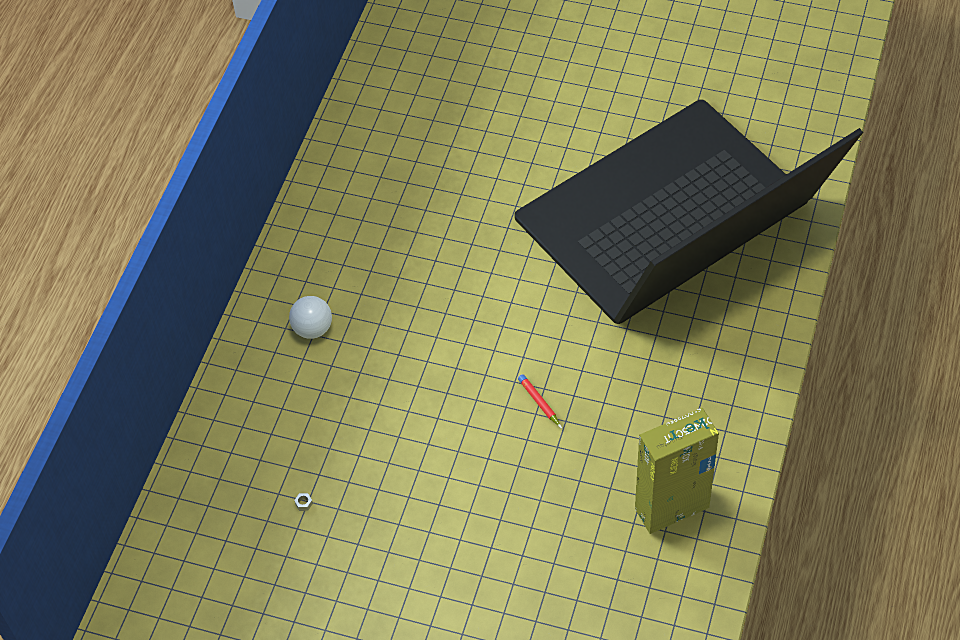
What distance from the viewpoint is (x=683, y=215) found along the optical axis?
2512 millimetres

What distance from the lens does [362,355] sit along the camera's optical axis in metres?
2.42

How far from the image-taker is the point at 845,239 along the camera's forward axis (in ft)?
11.20

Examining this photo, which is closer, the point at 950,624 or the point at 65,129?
the point at 950,624

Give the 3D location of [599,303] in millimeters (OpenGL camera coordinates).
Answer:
(160, 22, -2436)

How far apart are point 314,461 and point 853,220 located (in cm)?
148.6

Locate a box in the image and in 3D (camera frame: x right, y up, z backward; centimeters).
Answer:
[675,470], at (23.0, -17.7, -214.3)

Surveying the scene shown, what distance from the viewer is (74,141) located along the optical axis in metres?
3.63

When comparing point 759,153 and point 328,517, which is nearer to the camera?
point 328,517

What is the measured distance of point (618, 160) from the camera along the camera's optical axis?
257.2 centimetres

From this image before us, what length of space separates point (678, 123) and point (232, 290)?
0.68 metres

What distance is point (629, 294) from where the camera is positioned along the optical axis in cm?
244.0

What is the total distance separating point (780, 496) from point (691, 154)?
78.8cm

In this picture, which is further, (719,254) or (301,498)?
(719,254)

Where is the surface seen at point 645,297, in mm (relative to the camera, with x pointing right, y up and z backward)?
(216, 29, -2375)

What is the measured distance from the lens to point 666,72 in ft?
8.79

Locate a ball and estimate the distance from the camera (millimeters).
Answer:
[310,317], 2392 millimeters

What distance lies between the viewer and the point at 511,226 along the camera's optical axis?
8.297 feet

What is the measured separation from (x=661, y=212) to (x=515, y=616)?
634 mm
